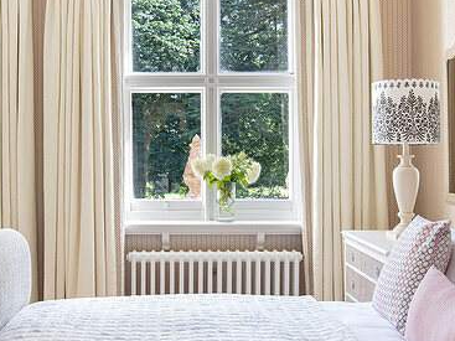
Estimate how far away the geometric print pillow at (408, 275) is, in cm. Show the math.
Endpoints: (447, 220), (383, 317)
Actual size ≈ 37.4 cm
Apparent size = sqrt((447 - 383)^2 + (317 - 220)^2) = 116 px
Focal length ≈ 710 px
Depth = focal length * actual size / apparent size = 710 * 37.4 / 116 = 228.9 cm
